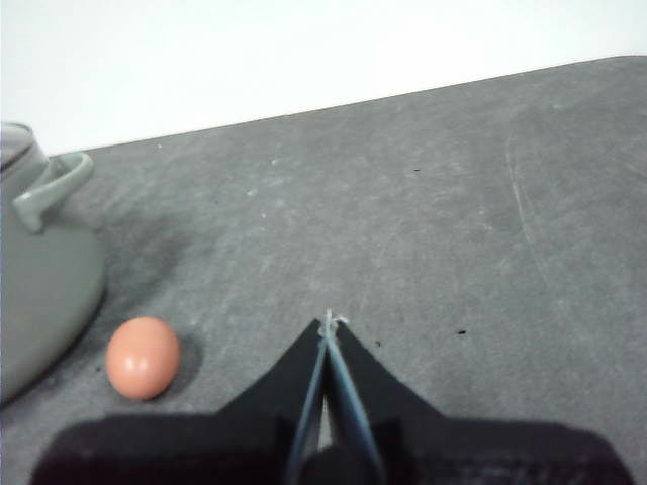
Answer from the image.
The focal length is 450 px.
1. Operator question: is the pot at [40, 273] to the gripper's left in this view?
Yep.
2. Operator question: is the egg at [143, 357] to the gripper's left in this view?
Yep.
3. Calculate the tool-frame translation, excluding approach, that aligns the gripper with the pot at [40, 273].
Left: 18.8 cm, down: 5.5 cm.
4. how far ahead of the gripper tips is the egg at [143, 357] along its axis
Roughly 11.4 cm.
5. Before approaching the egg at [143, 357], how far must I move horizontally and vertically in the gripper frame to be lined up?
Left: 11.2 cm, down: 9.0 cm.
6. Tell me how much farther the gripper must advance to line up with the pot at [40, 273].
Roughly 15.5 cm.
